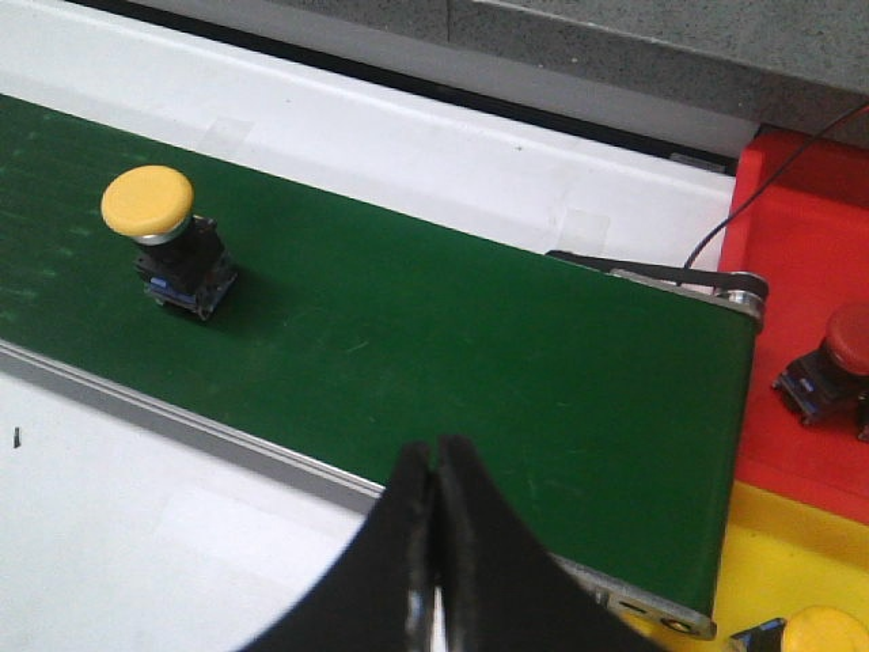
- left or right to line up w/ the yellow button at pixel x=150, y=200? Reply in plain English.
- The yellow button at pixel x=150, y=200 lies to the gripper's left.
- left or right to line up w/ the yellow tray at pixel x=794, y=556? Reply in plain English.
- The yellow tray at pixel x=794, y=556 lies to the gripper's right.
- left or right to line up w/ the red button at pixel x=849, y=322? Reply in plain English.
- The red button at pixel x=849, y=322 lies to the gripper's right.
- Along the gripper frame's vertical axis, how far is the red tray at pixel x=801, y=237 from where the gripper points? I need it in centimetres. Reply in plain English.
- The TCP, moving up or down in the end effector's frame to center on the red tray at pixel x=801, y=237, needs to go 4.0 cm down.
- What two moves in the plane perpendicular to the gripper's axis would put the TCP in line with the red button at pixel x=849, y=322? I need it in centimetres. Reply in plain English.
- The in-plane displacement from the gripper axis to the red button at pixel x=849, y=322 amounts to 19.8 cm right and 4.9 cm down.
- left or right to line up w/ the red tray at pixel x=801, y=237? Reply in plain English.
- The red tray at pixel x=801, y=237 lies to the gripper's right.
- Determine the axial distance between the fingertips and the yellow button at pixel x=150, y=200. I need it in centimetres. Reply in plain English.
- In the gripper's forward direction, the gap from the tips to the yellow button at pixel x=150, y=200 measures 18.3 cm.
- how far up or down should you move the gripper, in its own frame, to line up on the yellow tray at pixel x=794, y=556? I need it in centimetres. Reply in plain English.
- The up/down move of the end effector in its own frame that lines it up with the yellow tray at pixel x=794, y=556 is 16.6 cm down.
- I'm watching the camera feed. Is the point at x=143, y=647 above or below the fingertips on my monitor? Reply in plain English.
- In the camera image, the point at x=143, y=647 is below the fingertips.
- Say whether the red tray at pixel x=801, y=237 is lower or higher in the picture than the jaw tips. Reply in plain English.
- The red tray at pixel x=801, y=237 is higher in the picture.
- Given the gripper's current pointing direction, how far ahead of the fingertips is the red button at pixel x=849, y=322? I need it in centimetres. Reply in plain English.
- The approach depth from the fingertips to the red button at pixel x=849, y=322 is about 20.7 cm.
